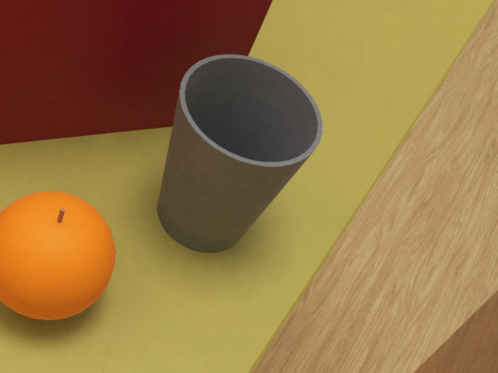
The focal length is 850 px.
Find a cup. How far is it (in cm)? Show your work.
Position in the image: (243, 125)
Endpoints: (223, 250), (260, 60)
Apparent span = √((260 − 223)² + (250 − 60)²) = 194 px
Actual span ≈ 12.1 cm
Distance = focal length × actual span / apparent span = 850 × 12.1 / 194 = 53.0 cm
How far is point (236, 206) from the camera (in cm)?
49.0
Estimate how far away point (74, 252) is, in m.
0.435
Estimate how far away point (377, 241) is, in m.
1.649
